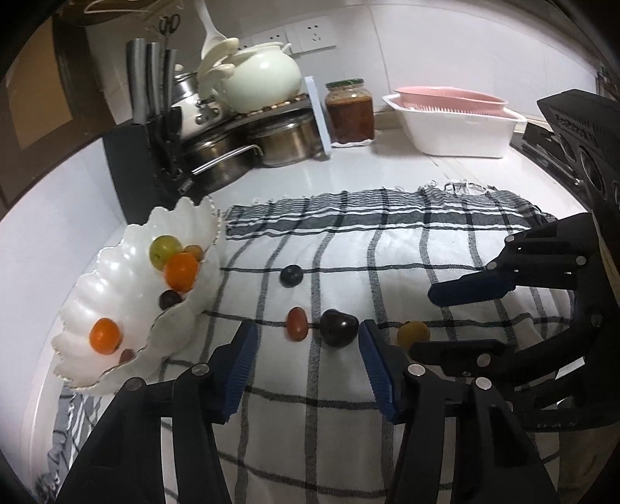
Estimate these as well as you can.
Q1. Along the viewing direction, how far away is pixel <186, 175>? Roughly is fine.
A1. 350 mm

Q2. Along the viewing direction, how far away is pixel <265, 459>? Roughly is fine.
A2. 117 mm

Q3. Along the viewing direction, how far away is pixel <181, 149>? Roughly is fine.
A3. 326 mm

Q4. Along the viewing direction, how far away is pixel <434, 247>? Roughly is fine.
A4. 210 mm

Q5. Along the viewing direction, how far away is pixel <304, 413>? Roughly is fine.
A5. 138 mm

